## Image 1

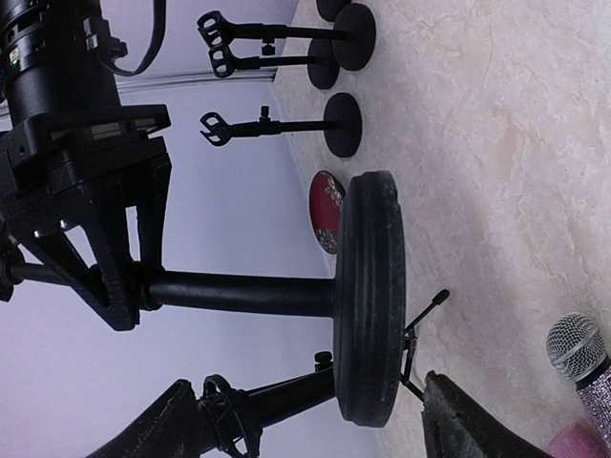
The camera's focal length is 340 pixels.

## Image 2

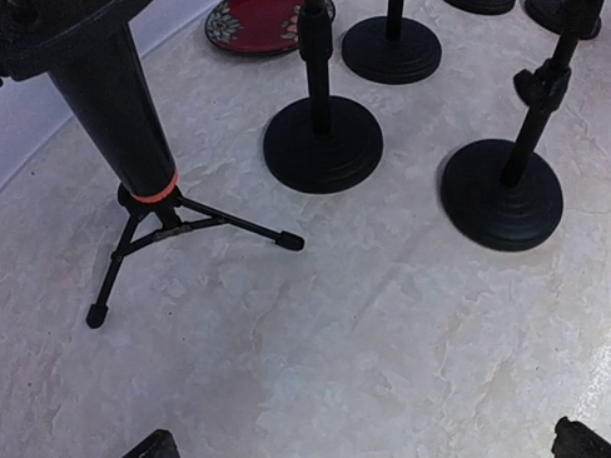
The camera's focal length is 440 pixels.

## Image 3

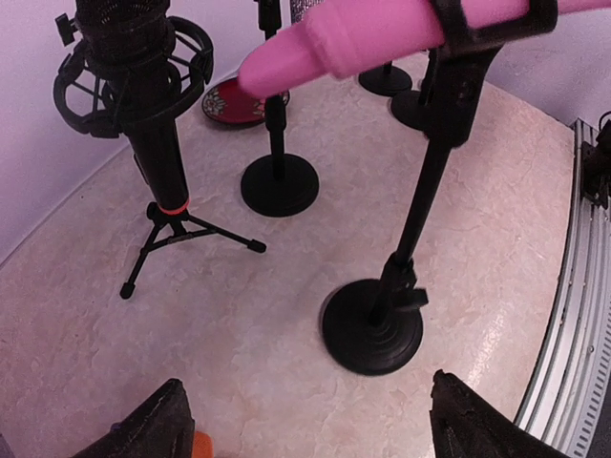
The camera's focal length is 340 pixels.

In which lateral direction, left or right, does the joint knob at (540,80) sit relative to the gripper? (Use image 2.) Right
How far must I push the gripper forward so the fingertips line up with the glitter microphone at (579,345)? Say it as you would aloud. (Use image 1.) Six centimetres
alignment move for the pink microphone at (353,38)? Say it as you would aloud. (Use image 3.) Right: two centimetres, up: ten centimetres
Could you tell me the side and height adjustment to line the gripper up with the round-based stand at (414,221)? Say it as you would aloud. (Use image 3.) Right: six centimetres, up: zero centimetres
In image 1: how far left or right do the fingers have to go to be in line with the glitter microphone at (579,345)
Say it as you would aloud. Right: twenty centimetres
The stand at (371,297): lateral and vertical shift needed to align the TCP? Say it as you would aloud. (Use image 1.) Right: two centimetres, up: three centimetres
